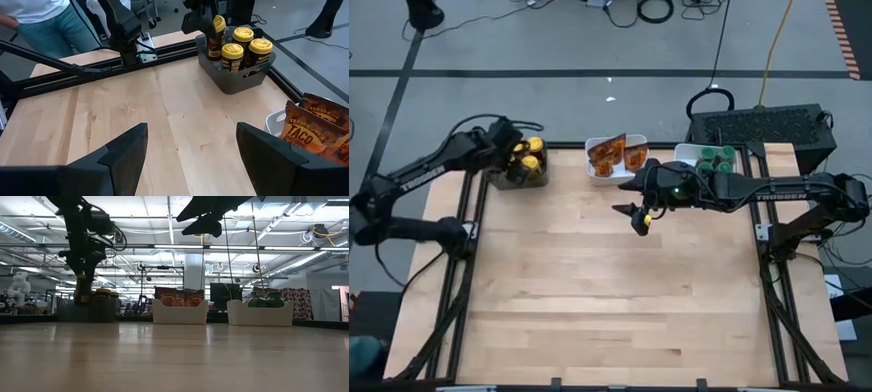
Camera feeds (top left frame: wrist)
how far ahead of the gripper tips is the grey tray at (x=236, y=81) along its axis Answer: 12.3in
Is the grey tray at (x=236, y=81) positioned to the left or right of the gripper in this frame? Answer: Right
